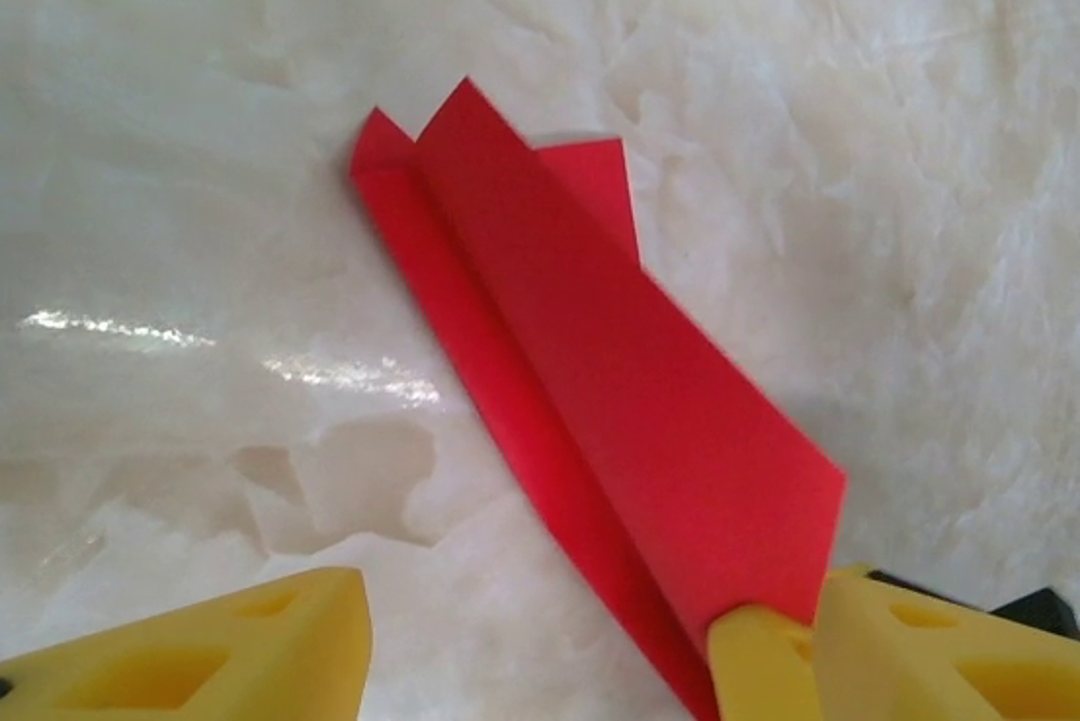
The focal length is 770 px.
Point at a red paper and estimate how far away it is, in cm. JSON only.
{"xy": [690, 503], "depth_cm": 15.1}
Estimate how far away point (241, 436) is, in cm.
13.6
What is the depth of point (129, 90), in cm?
12.1
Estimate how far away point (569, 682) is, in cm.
19.1
